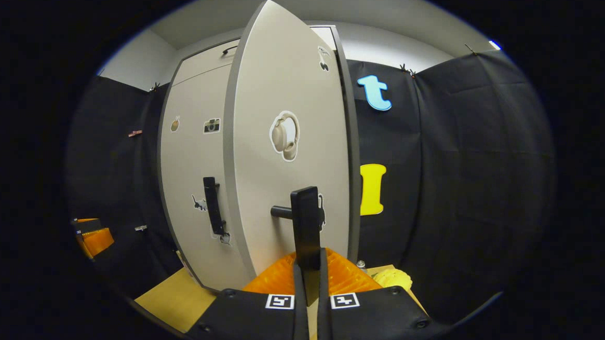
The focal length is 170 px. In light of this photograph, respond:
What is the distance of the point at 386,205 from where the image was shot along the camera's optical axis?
2.027 feet

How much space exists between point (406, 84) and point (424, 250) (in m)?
0.939

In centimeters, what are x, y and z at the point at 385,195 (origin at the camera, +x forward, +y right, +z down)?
(61.7, 33.9, 11.7)

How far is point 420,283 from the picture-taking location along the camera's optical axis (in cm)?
50.2

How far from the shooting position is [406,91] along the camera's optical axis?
0.596m

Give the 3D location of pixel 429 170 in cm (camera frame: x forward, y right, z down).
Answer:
(58.3, 56.3, -0.6)

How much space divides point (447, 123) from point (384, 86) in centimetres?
37.4

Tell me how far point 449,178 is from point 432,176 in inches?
4.04

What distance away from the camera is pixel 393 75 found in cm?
59.6

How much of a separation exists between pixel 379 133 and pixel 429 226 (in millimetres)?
549

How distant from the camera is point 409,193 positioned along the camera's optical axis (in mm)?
609

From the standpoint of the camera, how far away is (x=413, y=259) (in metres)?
0.583

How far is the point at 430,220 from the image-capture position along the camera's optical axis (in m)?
0.573

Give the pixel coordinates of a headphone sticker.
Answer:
(284, 136)

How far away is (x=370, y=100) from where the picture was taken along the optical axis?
60.5 centimetres
